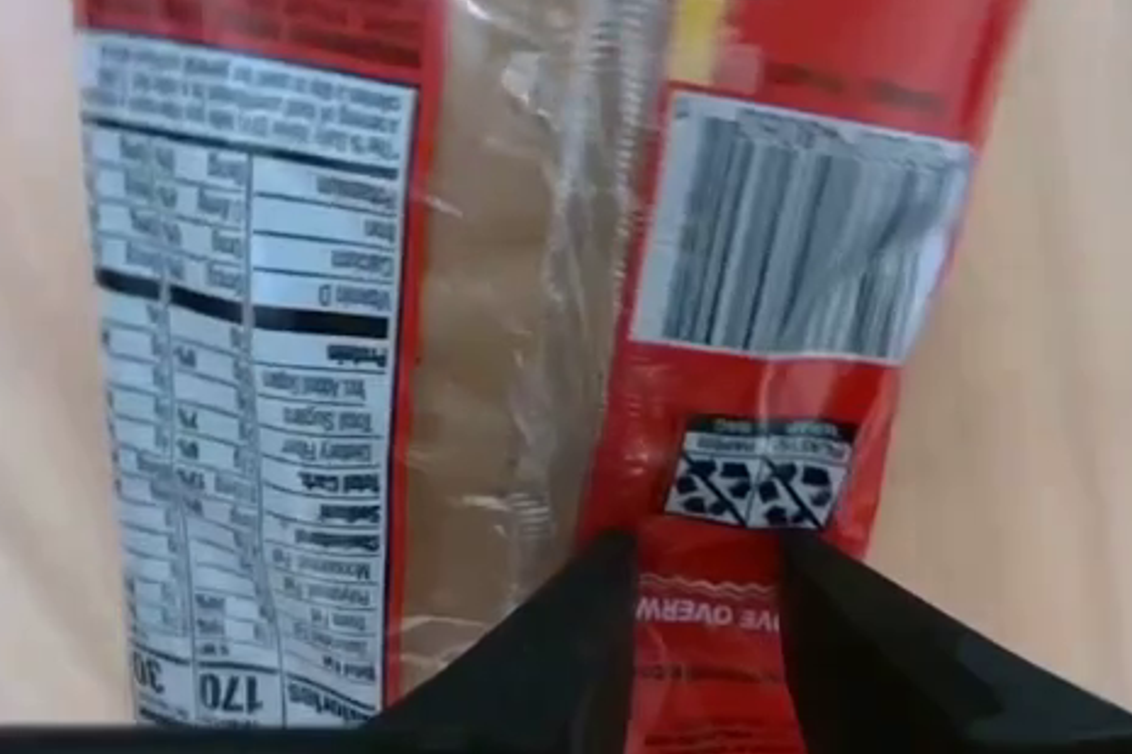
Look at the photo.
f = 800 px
- If a pan meant to centre the barcode went the right way but far too far, which edge of the view would the barcode drift toward, left or right?
- left
- If you stood where the camera is, facing the same way, which way, right or left, would you turn your head to look straight at the barcode?
- right
